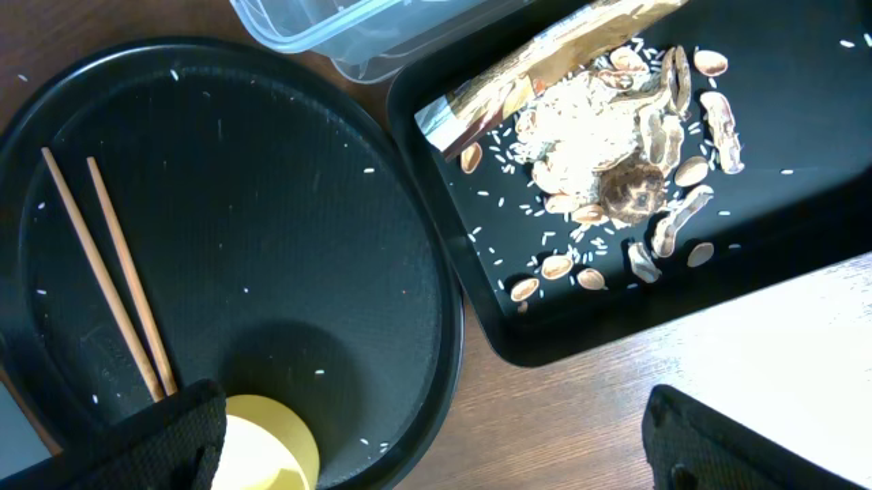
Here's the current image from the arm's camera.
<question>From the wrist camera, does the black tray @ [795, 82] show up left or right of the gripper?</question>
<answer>right</answer>
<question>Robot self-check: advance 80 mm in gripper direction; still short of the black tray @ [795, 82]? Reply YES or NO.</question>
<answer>YES</answer>
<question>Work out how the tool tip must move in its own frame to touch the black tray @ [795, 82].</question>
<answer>right 200 mm, up 52 mm, forward 188 mm</answer>
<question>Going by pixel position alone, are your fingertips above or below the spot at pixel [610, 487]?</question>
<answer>above</answer>
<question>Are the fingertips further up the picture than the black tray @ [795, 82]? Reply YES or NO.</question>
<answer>NO</answer>
